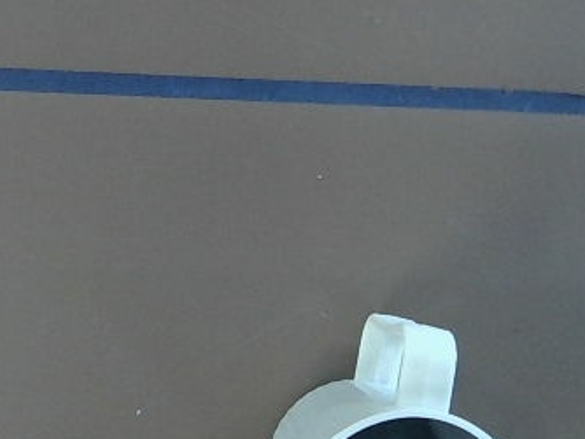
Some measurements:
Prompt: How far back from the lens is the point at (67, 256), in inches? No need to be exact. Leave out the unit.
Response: 14

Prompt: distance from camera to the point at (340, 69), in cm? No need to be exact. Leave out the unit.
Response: 36

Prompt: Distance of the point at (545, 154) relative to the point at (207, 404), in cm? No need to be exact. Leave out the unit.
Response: 19

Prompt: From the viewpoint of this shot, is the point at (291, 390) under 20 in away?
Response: yes

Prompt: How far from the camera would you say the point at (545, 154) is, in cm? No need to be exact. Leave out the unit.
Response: 37

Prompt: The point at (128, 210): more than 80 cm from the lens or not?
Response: no

